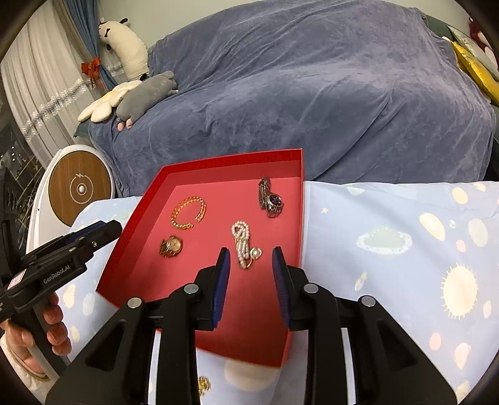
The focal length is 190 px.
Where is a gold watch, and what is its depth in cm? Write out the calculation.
Location: (171, 246)
Edges: (171, 235), (171, 257)
Apparent span = 257 - 235 = 22 px
True span ≈ 2.9 cm
Distance = focal length * true span / apparent span = 190 * 2.9 / 22 = 25.0 cm
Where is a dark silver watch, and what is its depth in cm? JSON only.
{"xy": [270, 197], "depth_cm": 24.4}
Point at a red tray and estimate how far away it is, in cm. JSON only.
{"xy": [131, 230], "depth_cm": 24.8}
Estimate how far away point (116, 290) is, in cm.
20.5
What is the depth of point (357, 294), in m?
0.15
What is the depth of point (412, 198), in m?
0.19
